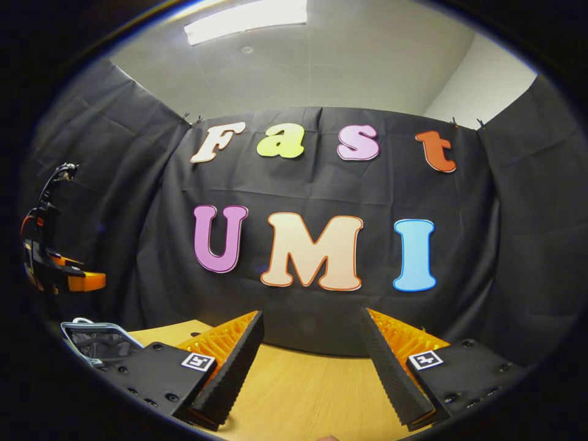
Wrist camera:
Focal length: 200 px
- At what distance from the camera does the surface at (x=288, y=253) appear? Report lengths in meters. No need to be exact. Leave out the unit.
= 0.72
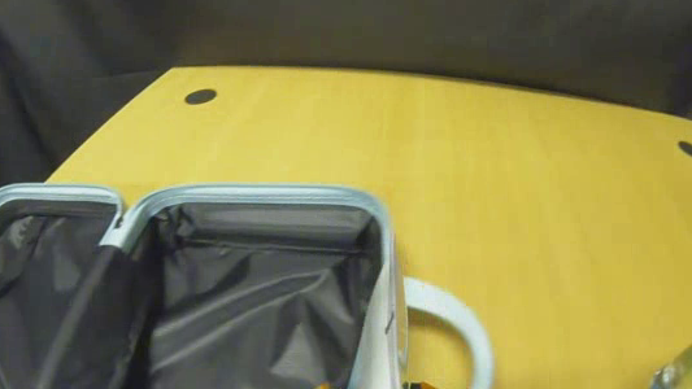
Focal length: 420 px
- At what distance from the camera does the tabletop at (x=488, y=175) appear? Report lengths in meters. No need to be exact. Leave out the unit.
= 0.48
